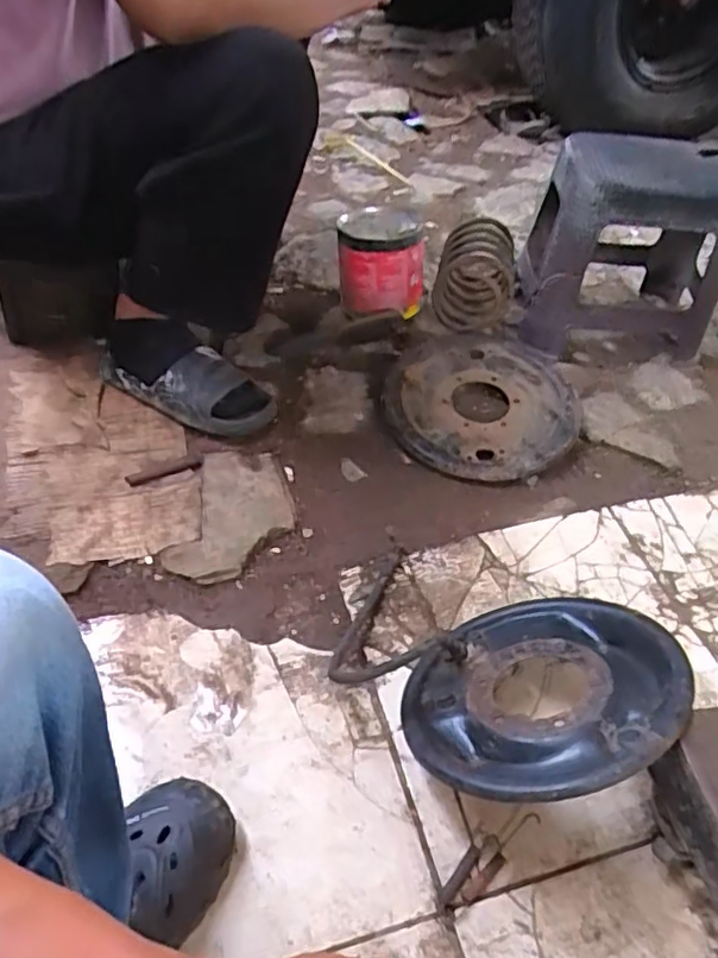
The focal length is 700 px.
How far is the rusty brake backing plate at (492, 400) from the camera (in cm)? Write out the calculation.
Opposite edges: (383, 409), (581, 409)
Real size ≈ 31.5 cm
Size in pixels = 581 − 383 = 198 px
Depth = focal length × real size ÷ size in pixels = 700 × 31.5 ÷ 198 = 111.4 cm
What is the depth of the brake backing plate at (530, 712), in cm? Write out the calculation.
Opposite edges: (402, 699), (695, 699)
Real size ≈ 28.7 cm
Size in pixels = 695 − 402 = 293 px
Depth = focal length × real size ÷ size in pixels = 700 × 28.7 ÷ 293 = 68.6 cm
